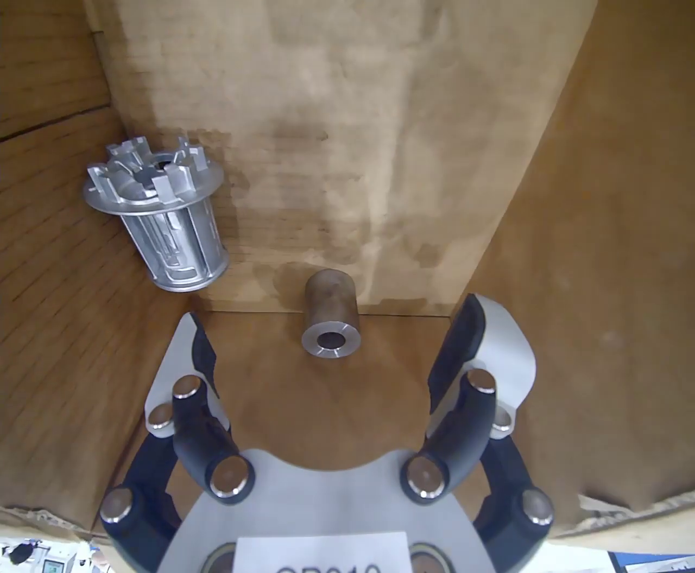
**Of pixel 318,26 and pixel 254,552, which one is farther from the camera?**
Pixel 318,26

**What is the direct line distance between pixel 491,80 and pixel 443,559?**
About 20.2 cm

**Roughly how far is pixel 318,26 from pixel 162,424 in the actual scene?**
About 17.9 cm

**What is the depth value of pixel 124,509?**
About 6.4 cm

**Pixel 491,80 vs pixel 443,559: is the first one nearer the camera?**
No

